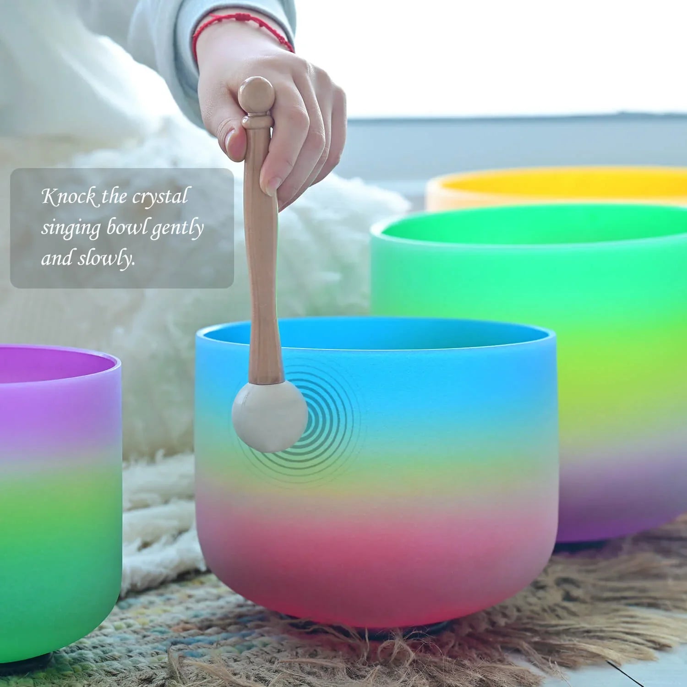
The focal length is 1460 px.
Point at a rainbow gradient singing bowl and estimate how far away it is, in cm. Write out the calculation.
Location: (384, 468)
Endpoints: (198, 504), (555, 438)
Span in pixels = √((555 - 198)² + (504 - 438)²) = 363 px
True span ≈ 20.1 cm
Distance from the camera = focal length × true span / span in pixels = 1460 × 20.1 / 363 = 80.8 cm
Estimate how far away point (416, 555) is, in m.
0.801
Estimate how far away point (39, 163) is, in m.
1.158
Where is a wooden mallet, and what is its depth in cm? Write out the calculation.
Location: (267, 384)
Endpoints: (253, 76), (270, 450)
Span in pixels = √((270 - 253)² + (450 - 76)²) = 374 px
True span ≈ 19.4 cm
Distance from the camera = focal length × true span / span in pixels = 1460 × 19.4 / 374 = 75.7 cm
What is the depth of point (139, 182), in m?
1.140
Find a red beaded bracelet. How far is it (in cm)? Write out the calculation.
Location: (238, 19)
Endpoints: (199, 27), (292, 46)
Span in pixels = √((292 - 199)² + (46 - 27)²) = 95 px
True span ≈ 6.0 cm
Distance from the camera = focal length × true span / span in pixels = 1460 × 6.0 / 95 = 92.2 cm
